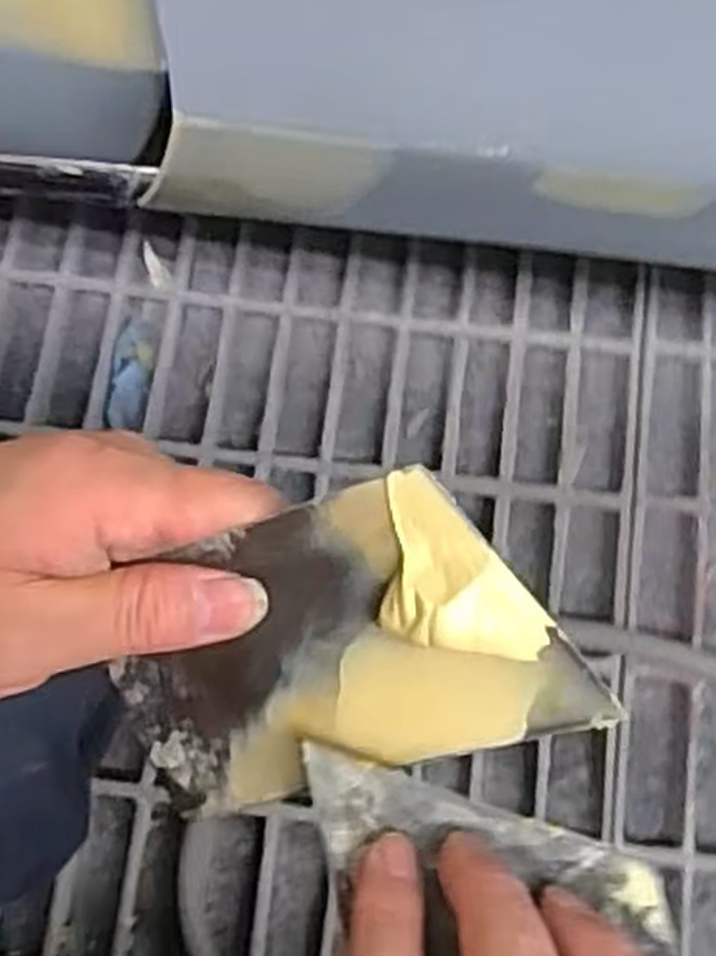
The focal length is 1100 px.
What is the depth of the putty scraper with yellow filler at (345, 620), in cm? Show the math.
Opposite edges: (117, 683), (532, 593)
Real span ≈ 10.1 cm
Span in pixels = √((532 - 117)² + (683 - 593)²) = 425 px
Distance from the camera = focal length × real span / span in pixels = 1100 × 10.1 / 425 = 26.1 cm
